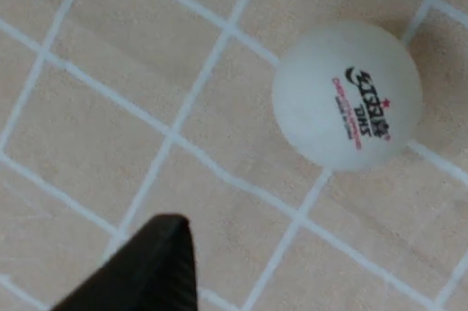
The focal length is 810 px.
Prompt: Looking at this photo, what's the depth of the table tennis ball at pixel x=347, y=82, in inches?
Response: roughly 7.9 inches

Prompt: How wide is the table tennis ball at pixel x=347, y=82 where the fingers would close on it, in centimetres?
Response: roughly 3.8 centimetres

